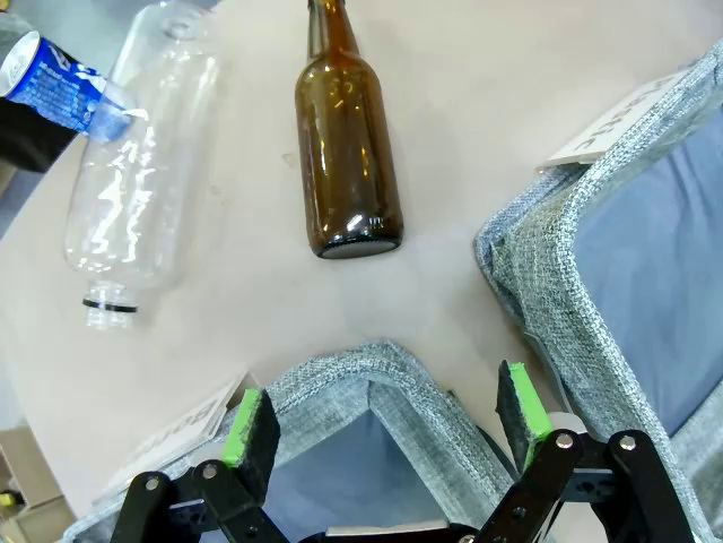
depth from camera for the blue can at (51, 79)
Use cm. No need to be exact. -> 22 cm
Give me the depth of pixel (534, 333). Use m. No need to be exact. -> 0.18 m
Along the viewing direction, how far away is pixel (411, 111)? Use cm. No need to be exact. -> 26 cm
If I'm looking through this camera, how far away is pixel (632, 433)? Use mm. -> 85 mm
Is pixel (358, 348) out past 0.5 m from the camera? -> no
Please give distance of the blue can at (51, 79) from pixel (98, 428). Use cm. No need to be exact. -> 29 cm
